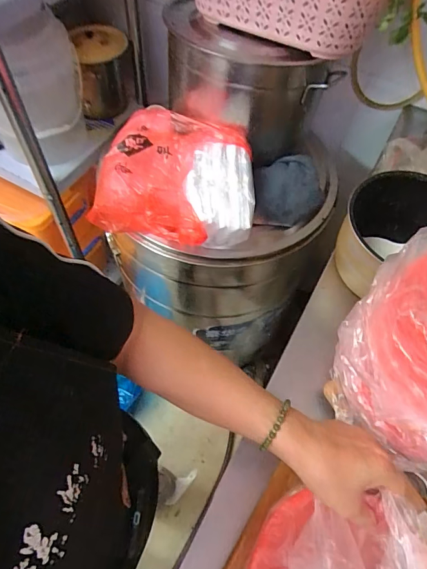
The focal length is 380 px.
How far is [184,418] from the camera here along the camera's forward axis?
1253mm

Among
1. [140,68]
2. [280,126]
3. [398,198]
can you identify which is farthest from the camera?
[140,68]

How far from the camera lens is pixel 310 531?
35.1cm

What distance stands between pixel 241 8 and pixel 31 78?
459 millimetres

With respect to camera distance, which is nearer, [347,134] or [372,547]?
[372,547]

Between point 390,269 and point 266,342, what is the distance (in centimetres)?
69.1

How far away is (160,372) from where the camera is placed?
37.6 cm

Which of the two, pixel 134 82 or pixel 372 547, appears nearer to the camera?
pixel 372 547

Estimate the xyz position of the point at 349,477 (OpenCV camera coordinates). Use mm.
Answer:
(123, 175, 343)

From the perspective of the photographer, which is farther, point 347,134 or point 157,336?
point 347,134

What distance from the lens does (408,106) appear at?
0.772 m

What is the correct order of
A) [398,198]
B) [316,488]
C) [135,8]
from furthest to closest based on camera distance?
[135,8], [398,198], [316,488]

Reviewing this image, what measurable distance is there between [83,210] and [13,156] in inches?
9.30

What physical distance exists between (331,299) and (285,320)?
0.265 m

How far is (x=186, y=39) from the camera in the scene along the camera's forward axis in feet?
2.044

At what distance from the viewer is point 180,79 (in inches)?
27.24

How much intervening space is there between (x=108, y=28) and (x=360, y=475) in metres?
0.972

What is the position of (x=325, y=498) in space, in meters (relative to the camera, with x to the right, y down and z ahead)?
(0.102, 0.196, 0.347)

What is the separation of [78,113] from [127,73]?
0.655ft

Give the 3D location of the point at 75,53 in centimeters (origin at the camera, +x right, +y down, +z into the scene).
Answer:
(-29.5, -49.4, 81.2)

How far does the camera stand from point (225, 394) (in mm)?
363

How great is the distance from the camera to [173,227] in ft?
2.162

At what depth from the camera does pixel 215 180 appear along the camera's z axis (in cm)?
66.7
